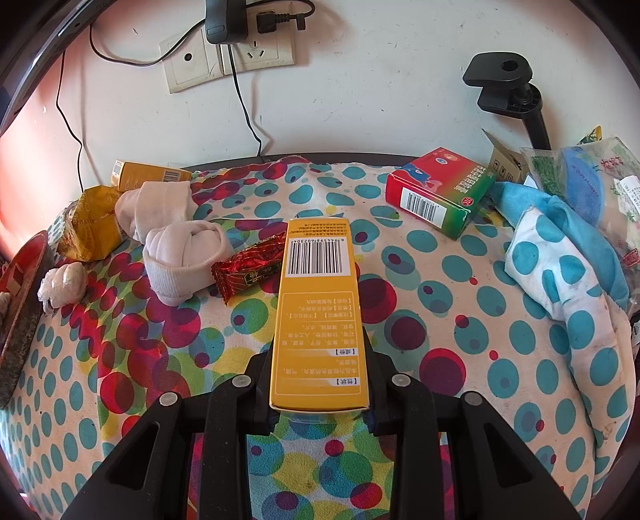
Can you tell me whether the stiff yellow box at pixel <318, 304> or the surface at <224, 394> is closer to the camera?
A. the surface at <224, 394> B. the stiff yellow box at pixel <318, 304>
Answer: A
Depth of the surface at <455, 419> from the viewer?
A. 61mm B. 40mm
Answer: A
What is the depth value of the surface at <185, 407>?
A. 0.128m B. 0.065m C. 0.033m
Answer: B
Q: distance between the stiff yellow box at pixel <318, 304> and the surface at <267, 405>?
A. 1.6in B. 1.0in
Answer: A
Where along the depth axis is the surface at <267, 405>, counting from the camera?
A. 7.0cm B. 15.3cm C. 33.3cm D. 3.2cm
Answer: A
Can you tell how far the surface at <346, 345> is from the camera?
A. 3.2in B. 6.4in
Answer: A
